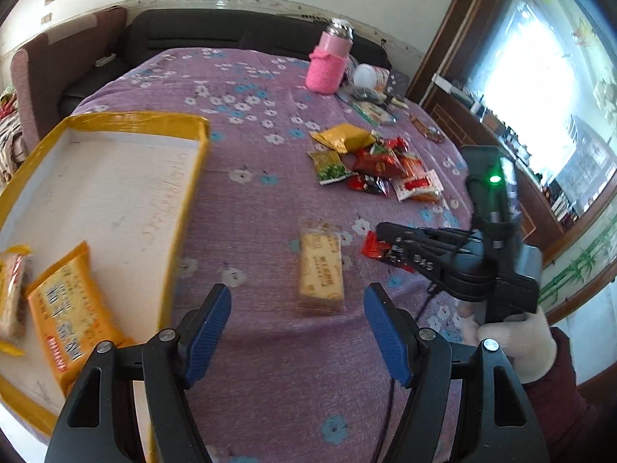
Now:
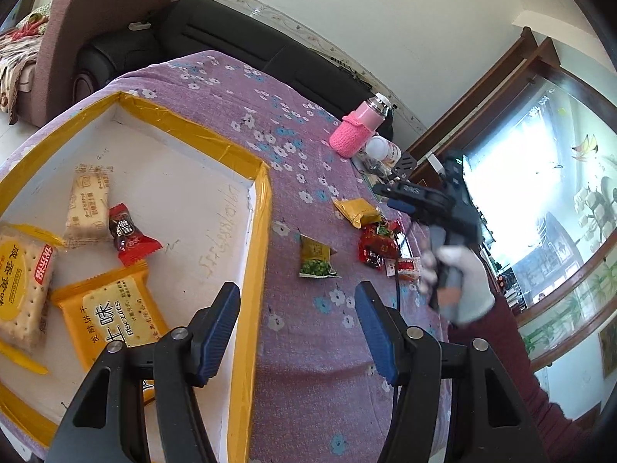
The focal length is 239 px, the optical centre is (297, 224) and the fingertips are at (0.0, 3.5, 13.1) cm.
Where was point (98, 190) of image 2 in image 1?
[59, 200]
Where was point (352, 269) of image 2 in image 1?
[345, 199]
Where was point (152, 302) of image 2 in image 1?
[90, 277]
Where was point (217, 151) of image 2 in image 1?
[159, 127]
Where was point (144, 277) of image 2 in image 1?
[84, 256]
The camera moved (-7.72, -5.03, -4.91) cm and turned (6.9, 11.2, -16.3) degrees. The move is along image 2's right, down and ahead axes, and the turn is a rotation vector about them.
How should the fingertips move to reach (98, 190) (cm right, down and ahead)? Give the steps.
Same point in image 1: (59, 200)
Lens distortion: too large to triangulate
Depth by eye ~ 14.5 cm
Right of the camera ~ -16.5 cm
Down from the camera ~ -2.8 cm
From the fingertips = (right, down, depth) - fingertips = (-16.5, -2.8, 14.5) - (0.0, 3.5, 13.1) = (-16.5, -6.3, 1.4) cm
Between the fingers? no
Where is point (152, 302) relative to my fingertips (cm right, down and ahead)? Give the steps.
Same point in image 1: (90, 277)
Lens distortion: too large to triangulate
Depth by eye ~ 13.1 cm
Right of the camera ~ -9.6 cm
Down from the camera ~ 5.2 cm
From the fingertips = (right, down, depth) - fingertips = (-9.6, 5.2, 13.1) - (0.0, 3.5, 13.1) = (-9.6, 1.7, 0.0) cm
Between the fingers? no
